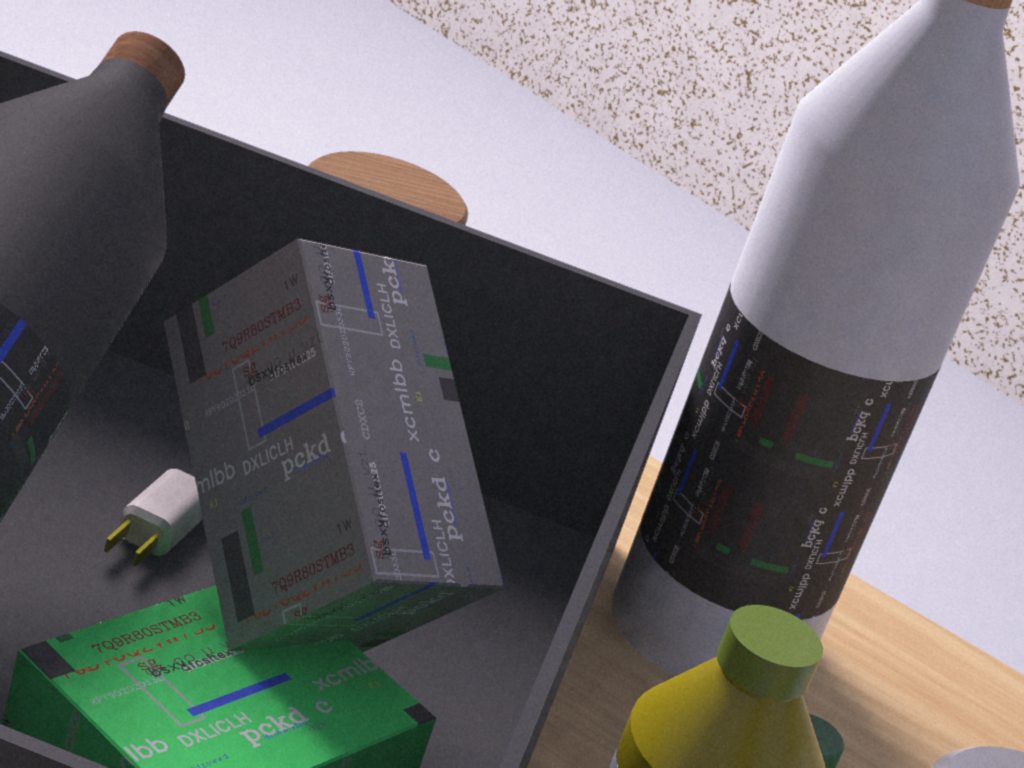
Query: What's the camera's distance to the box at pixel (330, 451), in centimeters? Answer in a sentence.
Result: The range from the camera to the box at pixel (330, 451) is 74.2 centimetres.
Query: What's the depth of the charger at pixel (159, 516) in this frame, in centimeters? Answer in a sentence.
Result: The distance from the camera to the charger at pixel (159, 516) comes out to 86.5 centimetres.
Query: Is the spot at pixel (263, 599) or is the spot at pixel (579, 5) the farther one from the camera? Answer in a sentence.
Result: Of the spot at pixel (263, 599) and the spot at pixel (579, 5), the camera is farther from the spot at pixel (579, 5).
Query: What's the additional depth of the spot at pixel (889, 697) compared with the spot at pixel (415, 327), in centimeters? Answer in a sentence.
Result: Taking the spot at pixel (415, 327) as the reference, the spot at pixel (889, 697) is farther away by 14.8 centimetres.
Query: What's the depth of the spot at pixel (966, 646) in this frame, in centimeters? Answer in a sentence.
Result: From the lens, the spot at pixel (966, 646) is about 99.3 centimetres away.
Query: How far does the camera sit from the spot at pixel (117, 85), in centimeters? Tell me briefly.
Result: The spot at pixel (117, 85) sits 81.6 centimetres from the camera.
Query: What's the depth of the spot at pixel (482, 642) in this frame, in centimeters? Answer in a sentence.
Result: Seen from the camera, the spot at pixel (482, 642) lies at a depth of 88.5 centimetres.
